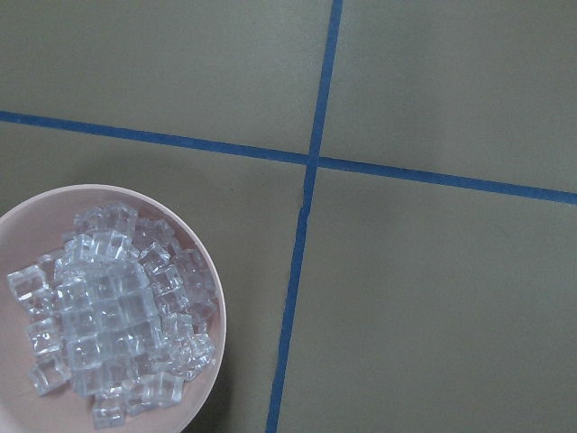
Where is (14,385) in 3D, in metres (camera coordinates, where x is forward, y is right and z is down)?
(0.331, -0.220, 0.136)

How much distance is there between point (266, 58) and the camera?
407mm

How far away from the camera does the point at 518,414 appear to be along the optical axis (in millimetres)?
378

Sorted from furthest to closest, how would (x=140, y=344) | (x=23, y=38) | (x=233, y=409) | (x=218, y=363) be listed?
(x=23, y=38) > (x=233, y=409) > (x=140, y=344) > (x=218, y=363)

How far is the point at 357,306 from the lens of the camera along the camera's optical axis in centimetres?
38.9

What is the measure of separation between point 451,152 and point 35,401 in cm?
42.0

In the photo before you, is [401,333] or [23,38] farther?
[23,38]

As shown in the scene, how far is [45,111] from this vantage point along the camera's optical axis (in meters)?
0.41

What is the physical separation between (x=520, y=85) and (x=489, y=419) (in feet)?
1.03

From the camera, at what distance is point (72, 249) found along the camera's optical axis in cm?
33.6

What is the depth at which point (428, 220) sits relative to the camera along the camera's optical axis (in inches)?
15.43

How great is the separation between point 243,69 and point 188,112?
6.8 centimetres

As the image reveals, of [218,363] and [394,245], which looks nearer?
[218,363]

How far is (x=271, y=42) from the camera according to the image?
0.41m

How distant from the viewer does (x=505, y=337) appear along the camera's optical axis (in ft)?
1.26

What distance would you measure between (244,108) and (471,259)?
257mm

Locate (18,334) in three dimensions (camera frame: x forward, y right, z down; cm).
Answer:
(34.7, -22.7, 10.0)

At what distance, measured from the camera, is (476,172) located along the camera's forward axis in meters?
0.39

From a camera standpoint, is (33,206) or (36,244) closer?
(33,206)

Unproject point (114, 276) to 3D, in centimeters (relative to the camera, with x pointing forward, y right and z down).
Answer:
(33.4, -14.0, 4.9)

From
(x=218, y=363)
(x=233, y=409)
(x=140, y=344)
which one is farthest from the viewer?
(x=233, y=409)

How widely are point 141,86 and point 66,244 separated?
0.557ft

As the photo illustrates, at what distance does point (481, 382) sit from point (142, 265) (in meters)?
0.32
